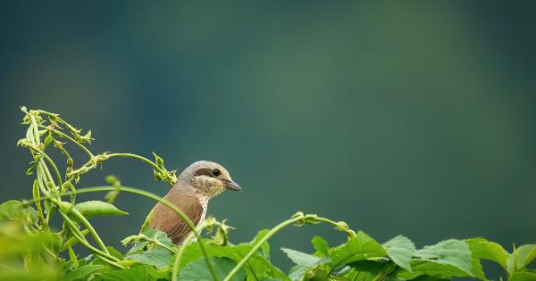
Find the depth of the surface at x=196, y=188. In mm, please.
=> I'd estimate 704 mm.
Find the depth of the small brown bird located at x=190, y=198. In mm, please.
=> I'd estimate 691 mm.
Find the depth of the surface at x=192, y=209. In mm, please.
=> I'd estimate 691 mm.
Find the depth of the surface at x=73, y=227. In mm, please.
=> I'd estimate 327 mm.
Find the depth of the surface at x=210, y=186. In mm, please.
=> I'd estimate 708 mm.
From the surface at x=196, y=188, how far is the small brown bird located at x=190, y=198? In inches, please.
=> About 0.6 in, straight-line.
